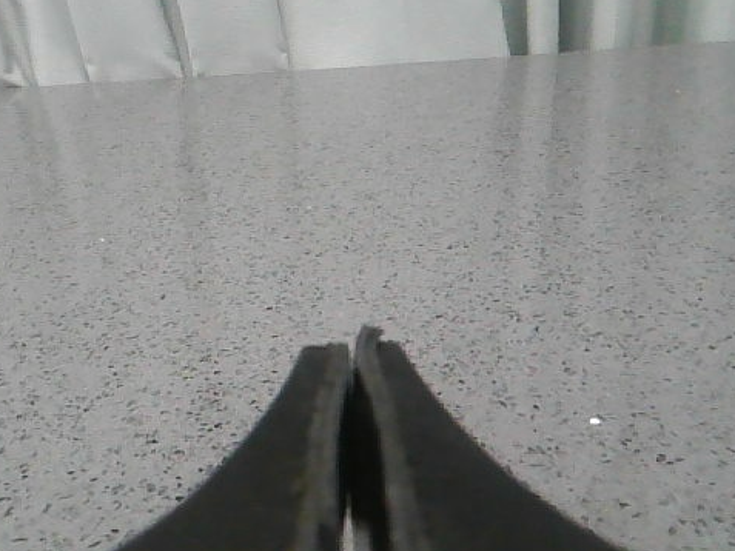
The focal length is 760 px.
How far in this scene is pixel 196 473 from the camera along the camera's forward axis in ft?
0.74

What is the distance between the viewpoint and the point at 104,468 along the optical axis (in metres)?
0.23

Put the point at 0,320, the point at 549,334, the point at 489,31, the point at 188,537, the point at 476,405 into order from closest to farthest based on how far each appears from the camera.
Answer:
the point at 188,537, the point at 476,405, the point at 549,334, the point at 0,320, the point at 489,31

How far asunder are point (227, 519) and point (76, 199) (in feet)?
1.28

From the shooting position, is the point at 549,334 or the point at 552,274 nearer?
the point at 549,334

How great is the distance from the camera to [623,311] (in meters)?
0.29

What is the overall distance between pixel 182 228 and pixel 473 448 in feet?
1.03

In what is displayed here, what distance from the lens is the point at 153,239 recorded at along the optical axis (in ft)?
1.21

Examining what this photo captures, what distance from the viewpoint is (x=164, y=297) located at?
31.7 centimetres

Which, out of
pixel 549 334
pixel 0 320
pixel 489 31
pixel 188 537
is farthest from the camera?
pixel 489 31

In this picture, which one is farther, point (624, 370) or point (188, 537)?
point (624, 370)

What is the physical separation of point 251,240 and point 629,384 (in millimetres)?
184

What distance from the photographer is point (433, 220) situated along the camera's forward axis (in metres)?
0.37

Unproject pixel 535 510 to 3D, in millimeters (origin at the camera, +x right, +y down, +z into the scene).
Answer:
(15, 21, 70)

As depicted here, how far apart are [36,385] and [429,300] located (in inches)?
5.79

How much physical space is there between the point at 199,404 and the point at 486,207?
0.611ft

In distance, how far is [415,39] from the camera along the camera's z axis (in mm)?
627

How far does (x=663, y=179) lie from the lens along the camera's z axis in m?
0.40

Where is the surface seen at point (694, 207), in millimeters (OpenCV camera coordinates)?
(155, -33, 365)

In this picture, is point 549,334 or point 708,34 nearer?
point 549,334

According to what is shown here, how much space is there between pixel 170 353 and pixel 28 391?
4.9 centimetres

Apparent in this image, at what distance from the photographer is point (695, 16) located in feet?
2.09

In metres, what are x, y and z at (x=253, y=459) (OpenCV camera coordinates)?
(-0.012, 0.019, 0.080)
